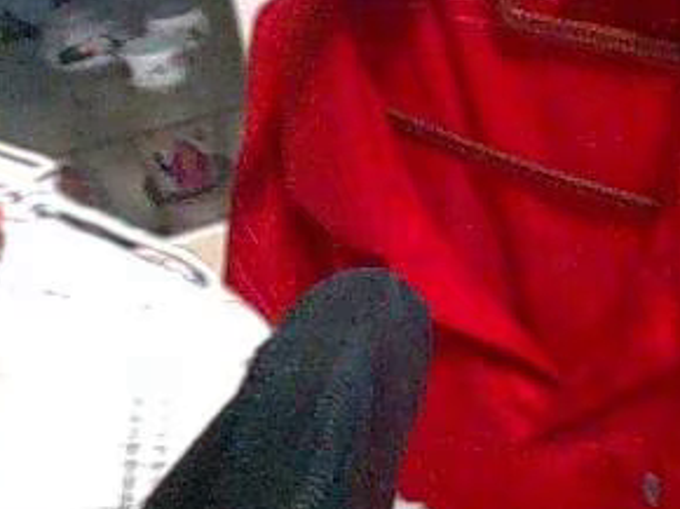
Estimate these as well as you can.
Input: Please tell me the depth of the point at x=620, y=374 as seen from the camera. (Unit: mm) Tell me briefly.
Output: 345 millimetres or so.
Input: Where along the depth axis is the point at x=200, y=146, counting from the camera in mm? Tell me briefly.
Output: About 850 millimetres.
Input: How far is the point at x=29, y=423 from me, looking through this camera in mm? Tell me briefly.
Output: Somewhere near 190 millimetres.
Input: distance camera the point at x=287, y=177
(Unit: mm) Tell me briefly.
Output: Maybe 386 millimetres.
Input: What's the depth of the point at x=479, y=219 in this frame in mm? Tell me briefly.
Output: It's about 372 millimetres away.
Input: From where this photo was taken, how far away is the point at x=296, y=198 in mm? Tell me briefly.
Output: Depth: 386 millimetres.
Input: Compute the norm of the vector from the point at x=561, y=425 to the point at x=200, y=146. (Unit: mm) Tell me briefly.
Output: About 538 millimetres, straight-line.
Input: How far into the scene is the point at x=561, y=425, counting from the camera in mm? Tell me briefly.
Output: That's 380 millimetres.
